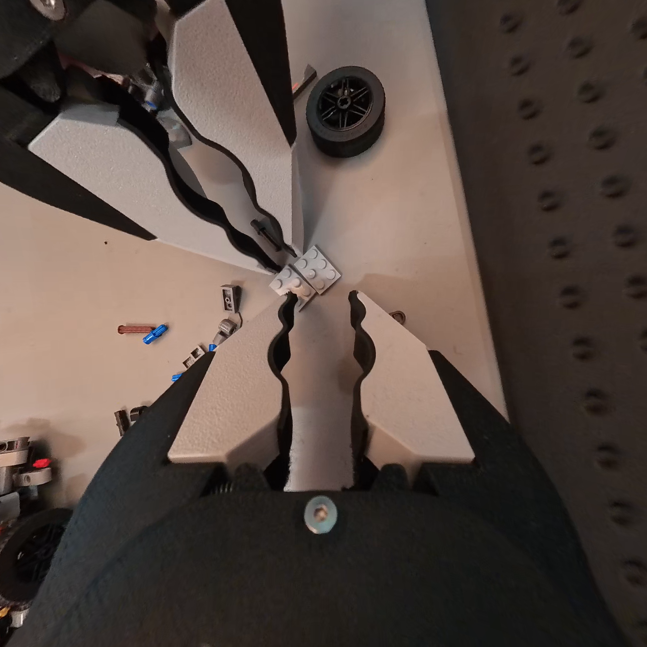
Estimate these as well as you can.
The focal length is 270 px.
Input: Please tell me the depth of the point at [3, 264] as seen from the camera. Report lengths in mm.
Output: 207
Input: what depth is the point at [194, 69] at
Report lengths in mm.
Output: 75
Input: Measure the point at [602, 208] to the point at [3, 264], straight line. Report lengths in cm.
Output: 37.0
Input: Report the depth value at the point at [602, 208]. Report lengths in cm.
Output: 11.5
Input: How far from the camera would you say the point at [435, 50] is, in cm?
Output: 15.1
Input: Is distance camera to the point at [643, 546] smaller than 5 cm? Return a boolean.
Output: False
